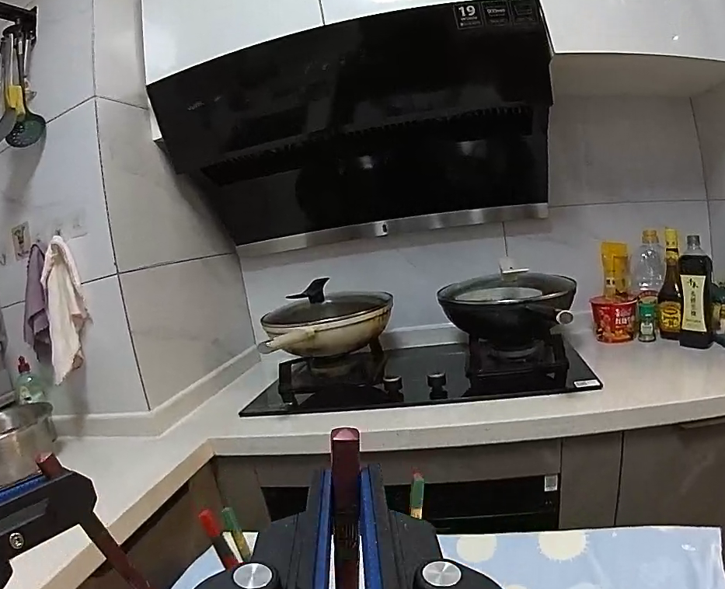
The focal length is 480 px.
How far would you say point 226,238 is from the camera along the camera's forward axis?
4.543 feet

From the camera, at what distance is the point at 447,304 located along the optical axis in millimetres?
1046

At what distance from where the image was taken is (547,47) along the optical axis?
84.9 centimetres

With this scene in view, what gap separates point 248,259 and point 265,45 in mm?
688

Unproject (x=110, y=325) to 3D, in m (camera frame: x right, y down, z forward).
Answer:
(-0.529, 0.053, 0.918)

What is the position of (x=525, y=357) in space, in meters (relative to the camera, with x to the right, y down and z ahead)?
(0.360, 0.131, 1.016)

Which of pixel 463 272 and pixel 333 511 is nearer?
pixel 333 511

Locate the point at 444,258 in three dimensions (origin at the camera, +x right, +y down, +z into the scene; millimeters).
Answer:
(229, -103, 1335)

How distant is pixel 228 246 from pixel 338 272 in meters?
0.334

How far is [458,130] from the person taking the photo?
3.573 ft

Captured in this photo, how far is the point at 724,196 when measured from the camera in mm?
1039

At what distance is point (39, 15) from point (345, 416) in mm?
1225

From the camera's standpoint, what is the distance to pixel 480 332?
1.032m

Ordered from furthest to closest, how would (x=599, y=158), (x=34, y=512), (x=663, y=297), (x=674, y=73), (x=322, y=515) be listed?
(x=599, y=158)
(x=663, y=297)
(x=674, y=73)
(x=34, y=512)
(x=322, y=515)

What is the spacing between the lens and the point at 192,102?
3.318 feet

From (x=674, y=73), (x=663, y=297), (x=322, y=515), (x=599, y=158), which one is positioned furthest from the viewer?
(x=599, y=158)

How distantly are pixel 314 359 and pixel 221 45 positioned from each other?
788mm

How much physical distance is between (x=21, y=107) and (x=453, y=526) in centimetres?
127.2

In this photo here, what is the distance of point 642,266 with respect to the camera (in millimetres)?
1172

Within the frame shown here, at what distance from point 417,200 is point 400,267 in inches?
8.31

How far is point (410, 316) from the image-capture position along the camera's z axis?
137.8 centimetres

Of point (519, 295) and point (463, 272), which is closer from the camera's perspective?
point (519, 295)

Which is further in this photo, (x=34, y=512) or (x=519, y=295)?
(x=519, y=295)
